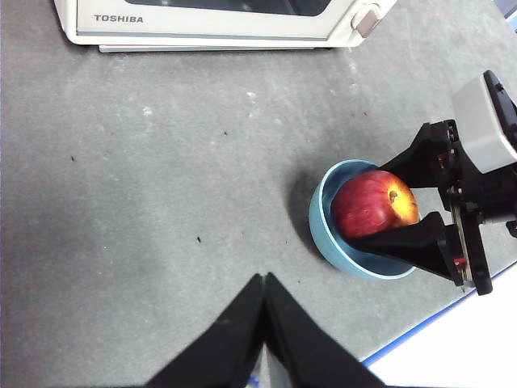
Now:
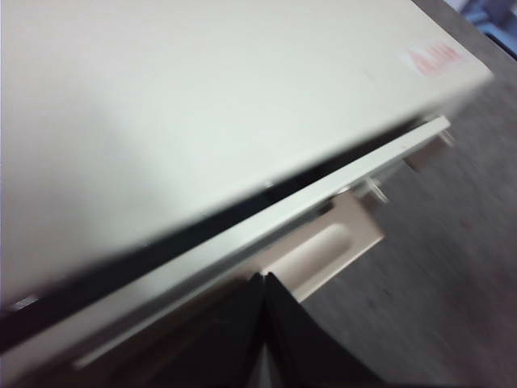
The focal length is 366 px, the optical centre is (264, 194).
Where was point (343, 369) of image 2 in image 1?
on the gripper
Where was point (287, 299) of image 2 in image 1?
on the gripper
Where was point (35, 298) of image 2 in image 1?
out of view
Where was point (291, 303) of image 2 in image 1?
on the gripper
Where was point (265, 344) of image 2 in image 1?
on the gripper
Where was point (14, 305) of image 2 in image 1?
out of view
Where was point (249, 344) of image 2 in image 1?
on the gripper
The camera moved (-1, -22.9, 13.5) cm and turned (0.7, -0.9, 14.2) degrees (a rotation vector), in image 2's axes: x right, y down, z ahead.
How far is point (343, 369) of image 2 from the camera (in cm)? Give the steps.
Match in image 1: it moves with the camera, so can't triangulate
Estimated depth ≈ 6.8 cm
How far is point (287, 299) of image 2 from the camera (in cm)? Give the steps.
Match in image 1: it moves with the camera, so can't triangulate
Estimated depth ≈ 9.8 cm
